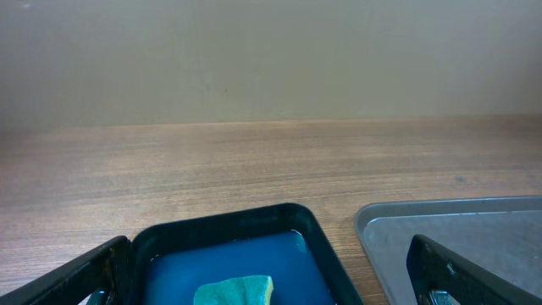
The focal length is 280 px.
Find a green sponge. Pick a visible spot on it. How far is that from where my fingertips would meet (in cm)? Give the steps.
Where the fingertips would meet: at (269, 250), depth ≈ 9.5 cm
Green sponge: at (247, 291), depth ≈ 23.0 cm
Ahead = object depth - fingertip depth = 23.0 - 9.5 = 13.5 cm
Right of the fingertips ≈ -1.9 cm
Down from the fingertips ≈ 8.2 cm
Total distance = √(ahead² + right² + down²) = √(13.5² + (-1.9)² + 8.2²) = 15.9 cm
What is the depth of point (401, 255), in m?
0.302
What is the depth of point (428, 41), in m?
0.569
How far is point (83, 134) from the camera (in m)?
0.558
